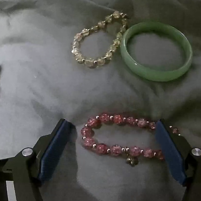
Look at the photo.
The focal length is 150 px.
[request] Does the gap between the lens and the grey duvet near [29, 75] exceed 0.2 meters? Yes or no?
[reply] No.
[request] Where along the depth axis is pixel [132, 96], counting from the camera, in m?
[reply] 0.117 meters.
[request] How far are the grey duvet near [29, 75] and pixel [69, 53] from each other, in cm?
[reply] 4.2 centimeters.
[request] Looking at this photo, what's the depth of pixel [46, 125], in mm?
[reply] 109 millimeters.
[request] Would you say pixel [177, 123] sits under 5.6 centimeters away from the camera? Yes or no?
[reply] No.
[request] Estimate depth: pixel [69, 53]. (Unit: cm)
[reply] 13.3 centimeters.
